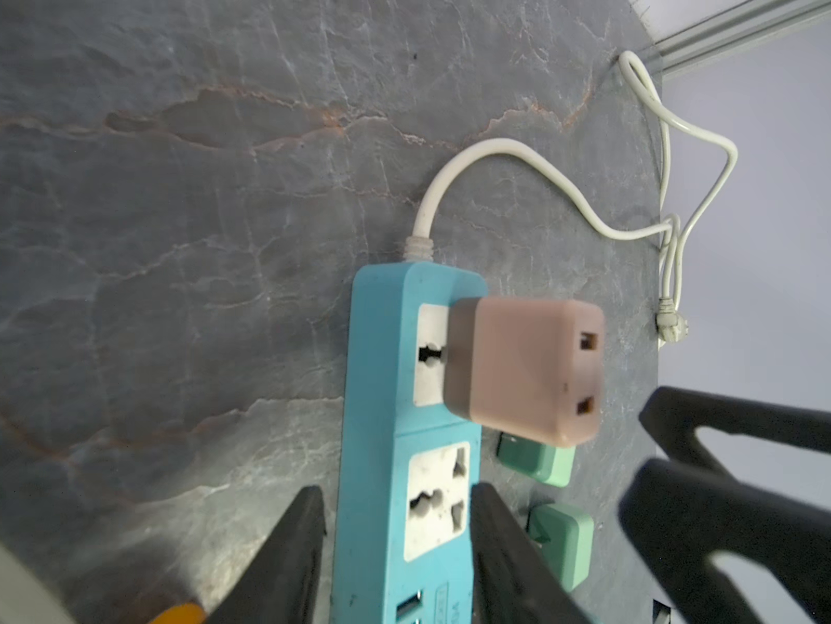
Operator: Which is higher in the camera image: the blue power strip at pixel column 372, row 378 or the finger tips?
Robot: The blue power strip at pixel column 372, row 378
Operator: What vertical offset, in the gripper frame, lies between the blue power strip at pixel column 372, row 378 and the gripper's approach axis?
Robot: Up 0.009 m
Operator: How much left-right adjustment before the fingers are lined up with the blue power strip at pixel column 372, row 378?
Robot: Left 0.005 m
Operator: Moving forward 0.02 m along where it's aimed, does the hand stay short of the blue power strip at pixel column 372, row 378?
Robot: Yes
